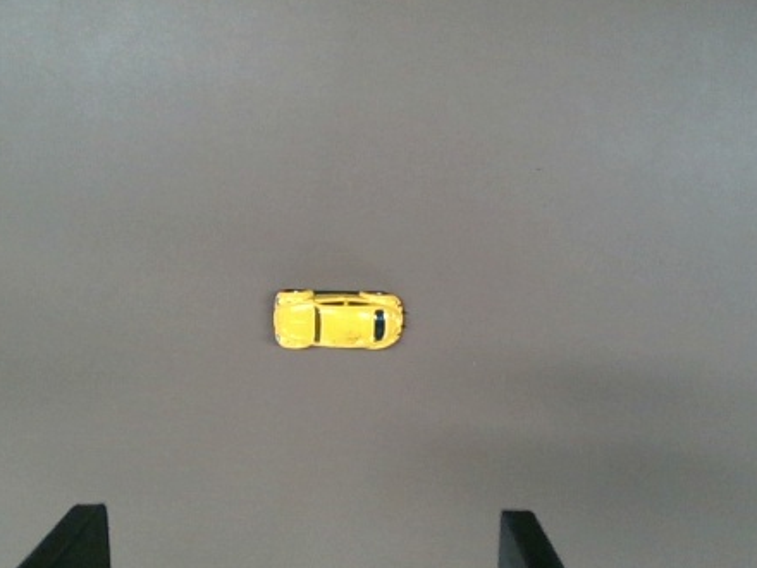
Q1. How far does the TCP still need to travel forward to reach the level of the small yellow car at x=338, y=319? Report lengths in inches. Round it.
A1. 14 in more.

